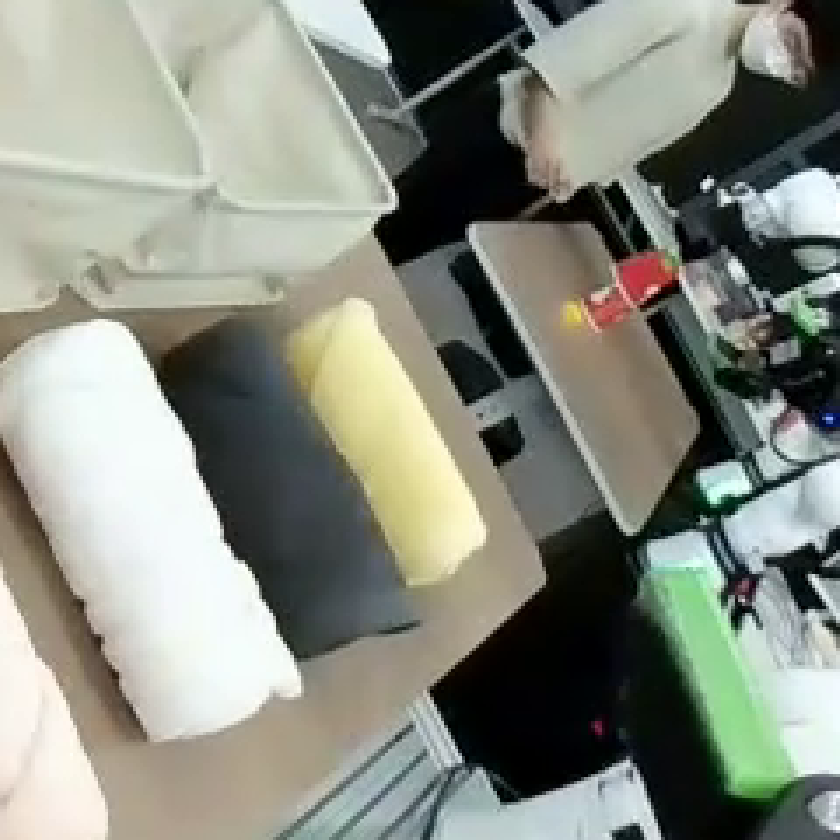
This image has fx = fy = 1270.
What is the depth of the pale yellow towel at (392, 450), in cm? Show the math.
True size ≈ 21.0 cm
Endpoints: (319, 315), (456, 567)
Size in the image = √((456 − 319)² + (567 − 315)²) = 287 px
Distance from the camera = focal length × true size ÷ size in the image = 1270 × 21.0 ÷ 287 = 92.9 cm
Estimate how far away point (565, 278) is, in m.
2.44
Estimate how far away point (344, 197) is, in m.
0.96
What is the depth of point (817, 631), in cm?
259.8
